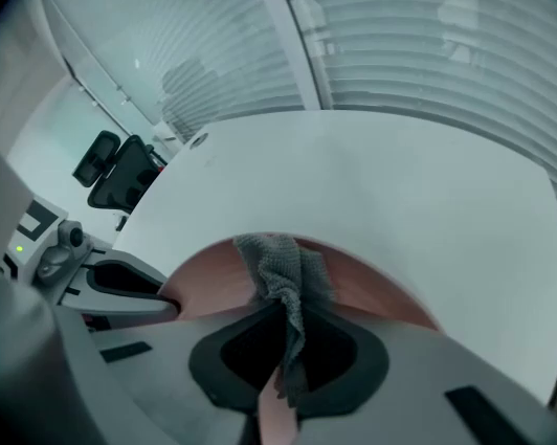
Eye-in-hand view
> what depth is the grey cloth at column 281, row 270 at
10.6 cm
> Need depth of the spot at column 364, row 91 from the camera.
17.6 cm
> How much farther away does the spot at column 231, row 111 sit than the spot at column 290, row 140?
17.4 cm
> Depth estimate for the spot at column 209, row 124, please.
44.6 cm
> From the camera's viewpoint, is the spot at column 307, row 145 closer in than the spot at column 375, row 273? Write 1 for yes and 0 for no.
0
